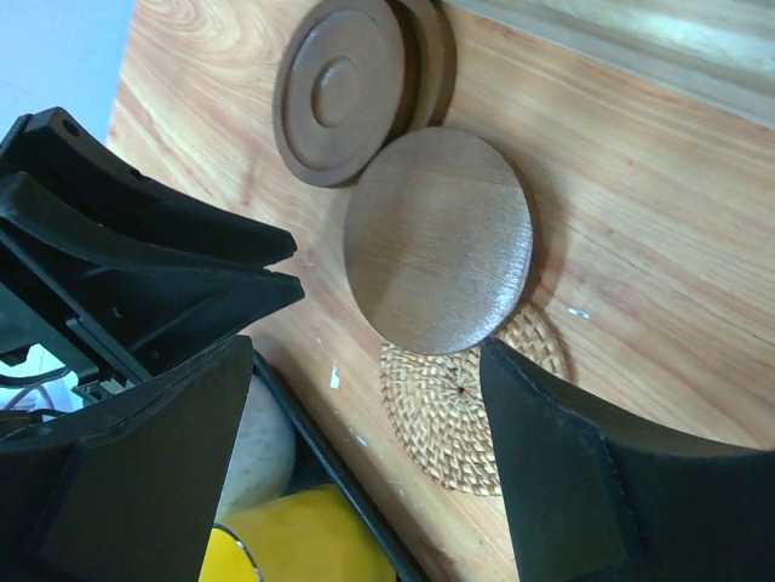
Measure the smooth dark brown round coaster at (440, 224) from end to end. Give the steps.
Real size ≈ 10.6 cm
Edges: (438, 127), (438, 353)
Size in pixels = 353 - 127 = 226 px
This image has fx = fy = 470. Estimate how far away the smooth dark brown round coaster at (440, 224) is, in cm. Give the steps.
Distance = focal length · real size / size in pixels = 470 · 10.6 / 226 = 22.0 cm
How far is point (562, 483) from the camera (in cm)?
8.3
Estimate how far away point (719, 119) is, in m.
0.166
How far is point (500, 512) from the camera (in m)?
0.224
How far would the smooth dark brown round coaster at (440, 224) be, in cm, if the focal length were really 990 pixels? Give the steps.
Distance = focal length · real size / size in pixels = 990 · 10.6 / 226 = 46.4 cm
